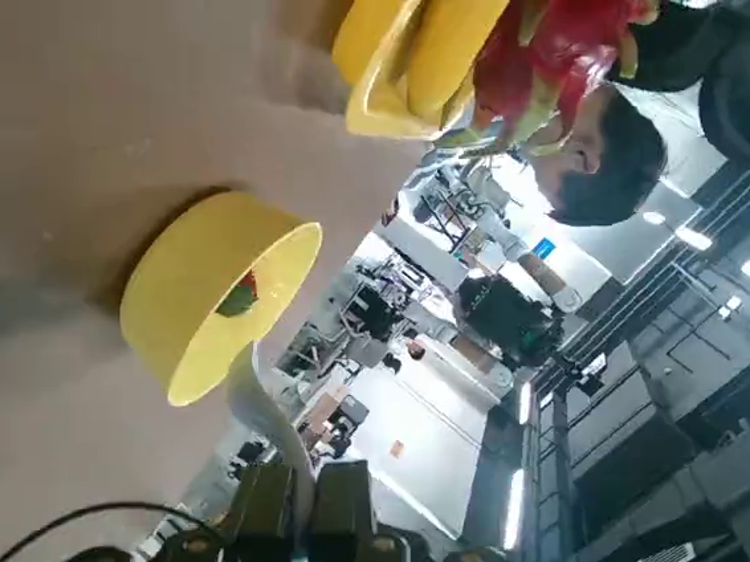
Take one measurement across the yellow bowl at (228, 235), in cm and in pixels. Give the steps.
Real size ≈ 9.4 cm
Edge pixels: (142, 359), (282, 211)
Size in pixels = √((282 − 142)² + (359 − 211)²) = 204 px
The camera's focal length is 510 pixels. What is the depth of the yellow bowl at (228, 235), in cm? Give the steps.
Distance = focal length × real size ÷ size in pixels = 510 × 9.4 ÷ 204 = 23.5 cm
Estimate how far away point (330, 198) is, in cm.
41.6
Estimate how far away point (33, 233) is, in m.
0.17
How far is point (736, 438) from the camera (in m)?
3.81
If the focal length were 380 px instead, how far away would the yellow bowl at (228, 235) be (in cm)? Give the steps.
Distance = focal length × real size ÷ size in pixels = 380 × 9.4 ÷ 204 = 17.5 cm
